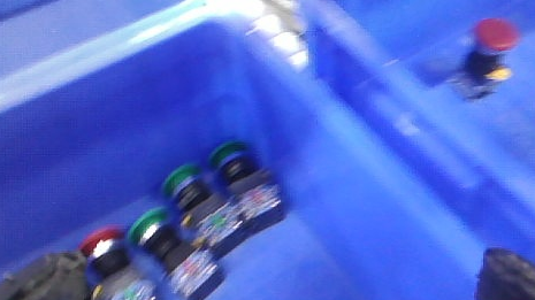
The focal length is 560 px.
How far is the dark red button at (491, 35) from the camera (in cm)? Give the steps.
True span: about 3.8 cm
Edge pixels: (475, 35), (519, 35)
Span in the image = 519 - 475 = 44 px
Distance from the camera = focal length * true span / span in the image = 560 * 3.8 / 44 = 48.4 cm
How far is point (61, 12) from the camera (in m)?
0.661
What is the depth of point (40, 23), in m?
0.649
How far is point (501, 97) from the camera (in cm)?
55.2
